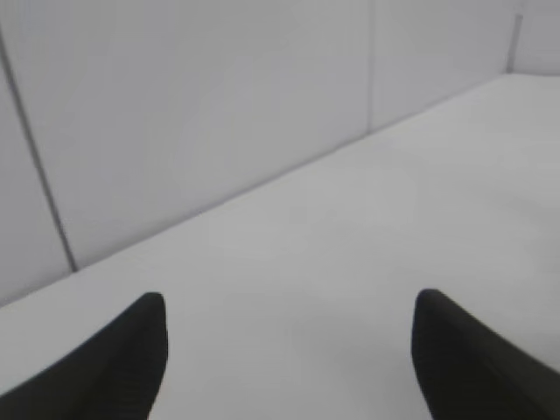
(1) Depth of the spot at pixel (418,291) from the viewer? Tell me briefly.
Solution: Around 0.311 meters.
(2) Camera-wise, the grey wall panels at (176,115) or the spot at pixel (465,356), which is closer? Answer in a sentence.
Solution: The spot at pixel (465,356) is closer to the camera.
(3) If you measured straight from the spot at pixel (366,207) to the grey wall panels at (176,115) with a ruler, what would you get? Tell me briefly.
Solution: About 0.203 meters, straight-line.
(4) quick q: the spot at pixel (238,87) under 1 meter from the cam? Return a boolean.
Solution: true
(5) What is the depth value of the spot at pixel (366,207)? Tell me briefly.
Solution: Estimated at 0.423 meters.
